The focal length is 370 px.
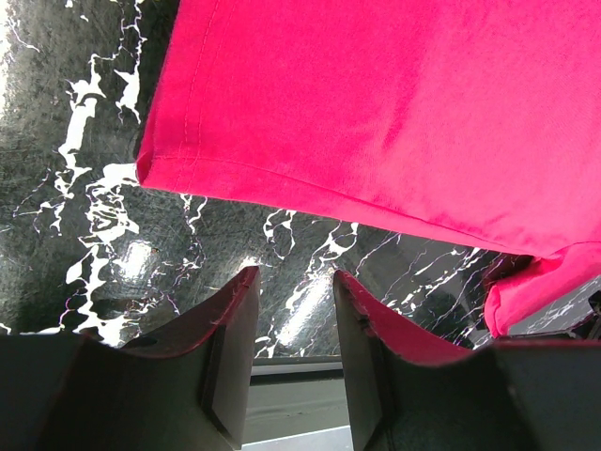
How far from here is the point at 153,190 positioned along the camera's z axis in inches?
7.09

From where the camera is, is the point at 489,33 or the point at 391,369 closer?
the point at 391,369

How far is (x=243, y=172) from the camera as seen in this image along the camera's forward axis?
183 millimetres

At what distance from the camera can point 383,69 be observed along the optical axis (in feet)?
0.589

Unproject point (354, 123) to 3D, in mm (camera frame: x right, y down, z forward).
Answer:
(28, -56, 194)

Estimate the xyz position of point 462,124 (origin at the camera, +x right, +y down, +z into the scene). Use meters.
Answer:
(0.100, -0.065, 0.226)

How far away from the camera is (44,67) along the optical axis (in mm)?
133

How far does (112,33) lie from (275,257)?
152 millimetres

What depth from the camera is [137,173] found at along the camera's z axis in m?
0.161

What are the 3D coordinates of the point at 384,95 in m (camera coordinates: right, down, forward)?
(0.043, -0.069, 0.189)

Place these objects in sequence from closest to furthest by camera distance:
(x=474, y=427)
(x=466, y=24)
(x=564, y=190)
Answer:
(x=474, y=427), (x=466, y=24), (x=564, y=190)

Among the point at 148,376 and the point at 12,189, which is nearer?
the point at 148,376

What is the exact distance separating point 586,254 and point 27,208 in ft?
1.703

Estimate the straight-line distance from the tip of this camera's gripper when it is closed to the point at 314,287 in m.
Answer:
0.134

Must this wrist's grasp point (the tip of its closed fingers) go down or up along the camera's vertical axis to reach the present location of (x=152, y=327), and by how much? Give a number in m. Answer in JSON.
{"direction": "down", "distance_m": 0.047}

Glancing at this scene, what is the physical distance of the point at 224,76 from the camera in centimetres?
15.3

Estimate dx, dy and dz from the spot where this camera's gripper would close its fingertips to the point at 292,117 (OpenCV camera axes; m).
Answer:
(-0.003, -0.073, 0.029)

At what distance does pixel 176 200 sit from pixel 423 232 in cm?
17.8

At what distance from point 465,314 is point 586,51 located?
0.287 m

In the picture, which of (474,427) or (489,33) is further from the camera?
(489,33)

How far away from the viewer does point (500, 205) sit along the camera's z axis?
297mm

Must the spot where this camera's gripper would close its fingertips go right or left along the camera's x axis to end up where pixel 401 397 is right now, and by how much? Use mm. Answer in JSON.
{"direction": "right", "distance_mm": 17}

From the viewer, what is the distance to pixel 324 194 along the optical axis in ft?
0.695

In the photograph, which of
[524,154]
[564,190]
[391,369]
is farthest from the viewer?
[564,190]

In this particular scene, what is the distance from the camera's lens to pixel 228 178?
18.0cm

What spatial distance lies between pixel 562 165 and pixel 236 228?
267 millimetres

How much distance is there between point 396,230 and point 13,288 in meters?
0.230
